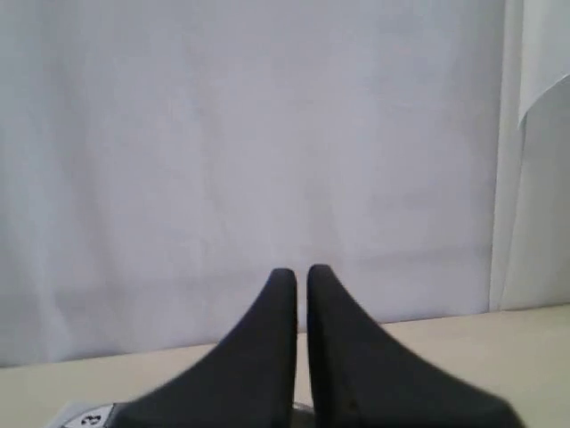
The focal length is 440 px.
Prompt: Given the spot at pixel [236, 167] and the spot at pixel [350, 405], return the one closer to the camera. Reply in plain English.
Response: Of the spot at pixel [236, 167] and the spot at pixel [350, 405], the shallower in depth is the spot at pixel [350, 405].

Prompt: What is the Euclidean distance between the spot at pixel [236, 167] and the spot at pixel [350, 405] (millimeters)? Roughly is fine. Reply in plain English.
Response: A string stretched from the spot at pixel [236, 167] to the spot at pixel [350, 405] would measure 650 mm.

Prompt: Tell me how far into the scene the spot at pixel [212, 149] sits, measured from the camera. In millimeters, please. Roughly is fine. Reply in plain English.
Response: The camera is separated from the spot at pixel [212, 149] by 691 mm.

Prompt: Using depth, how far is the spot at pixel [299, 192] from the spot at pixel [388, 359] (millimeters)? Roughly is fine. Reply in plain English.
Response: Between the spot at pixel [299, 192] and the spot at pixel [388, 359], the distance is 634 mm.

